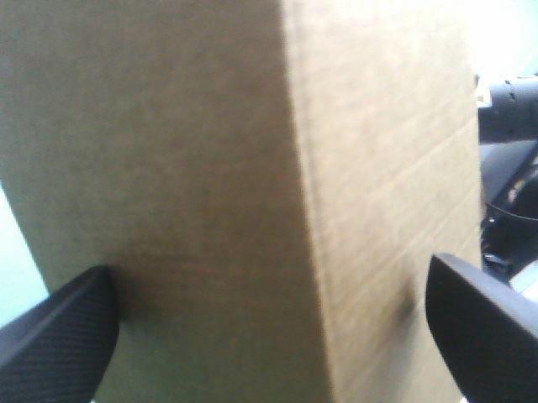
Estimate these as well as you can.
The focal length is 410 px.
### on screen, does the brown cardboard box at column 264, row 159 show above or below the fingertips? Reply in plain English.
The brown cardboard box at column 264, row 159 appears above the fingertips in the photo.

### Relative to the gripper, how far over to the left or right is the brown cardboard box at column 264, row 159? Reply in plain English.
Roughly 2mm left.

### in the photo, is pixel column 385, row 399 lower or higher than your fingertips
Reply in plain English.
In the photo, pixel column 385, row 399 appears lower than the fingertips.

